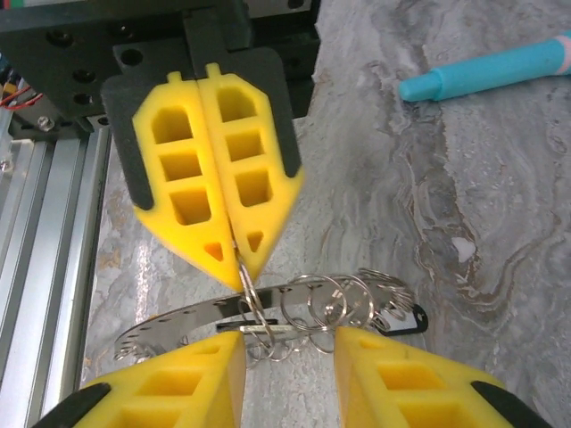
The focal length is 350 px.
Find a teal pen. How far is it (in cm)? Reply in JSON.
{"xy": [546, 58], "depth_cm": 34.1}
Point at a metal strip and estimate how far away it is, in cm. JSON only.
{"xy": [32, 341], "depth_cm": 24.2}
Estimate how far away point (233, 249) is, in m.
0.102
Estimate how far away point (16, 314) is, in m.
0.250
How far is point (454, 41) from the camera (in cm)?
40.1
